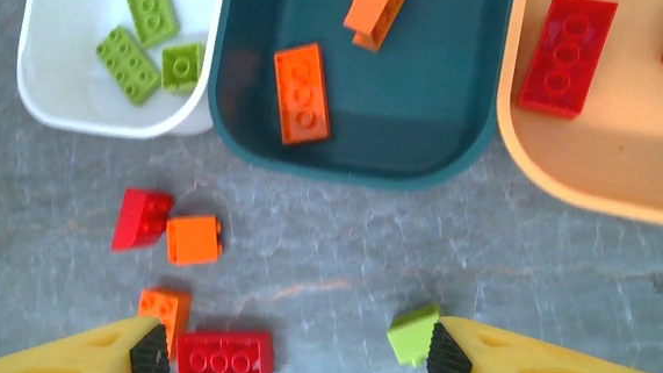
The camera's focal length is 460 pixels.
(1) Sweeping a vertical line from the image's left edge toward its right, would it reach the red brick at pixel column 568, row 54 before the flat brick at pixel column 302, row 93?
Solution: No.
(2) If the photo is rotated 180 degrees, on which side of the flat brick at pixel column 302, row 93 does the red brick at pixel column 568, row 54 appear, right or left?
Solution: Left.
(3) If a printed copy of the photo were rotated by 180 degrees once, where would the teal tub at pixel column 442, row 66 be, left or right?
Solution: Left.
